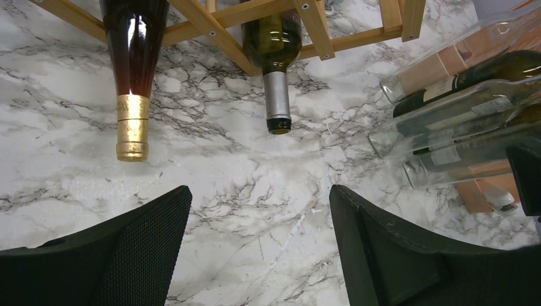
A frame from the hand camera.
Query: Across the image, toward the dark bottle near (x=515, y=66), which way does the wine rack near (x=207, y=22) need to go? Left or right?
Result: Right
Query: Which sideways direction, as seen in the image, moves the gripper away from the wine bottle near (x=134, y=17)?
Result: Right
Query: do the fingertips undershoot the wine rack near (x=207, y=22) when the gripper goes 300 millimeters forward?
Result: No
